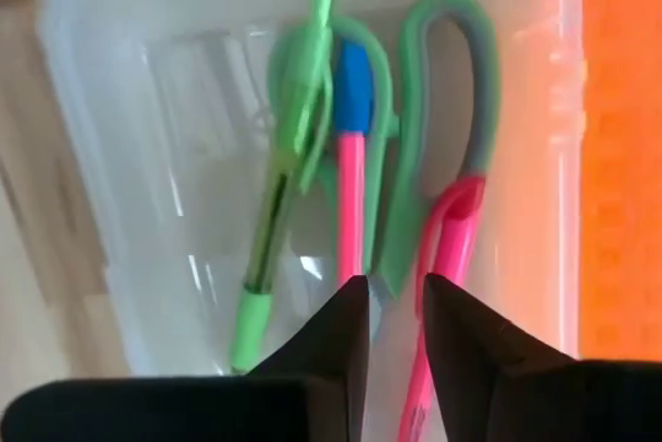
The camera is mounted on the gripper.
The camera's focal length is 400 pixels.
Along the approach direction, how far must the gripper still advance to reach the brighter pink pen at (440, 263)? About 2.1 cm.
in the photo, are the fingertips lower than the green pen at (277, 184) Yes.
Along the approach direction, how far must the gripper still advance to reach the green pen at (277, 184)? About 2.3 cm.
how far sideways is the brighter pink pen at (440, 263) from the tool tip 1.8 cm to the right or so.
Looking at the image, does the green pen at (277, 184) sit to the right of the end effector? no
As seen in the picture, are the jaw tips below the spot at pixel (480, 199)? Yes.
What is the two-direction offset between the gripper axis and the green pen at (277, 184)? Go 3.4 cm to the left and 2.3 cm up.
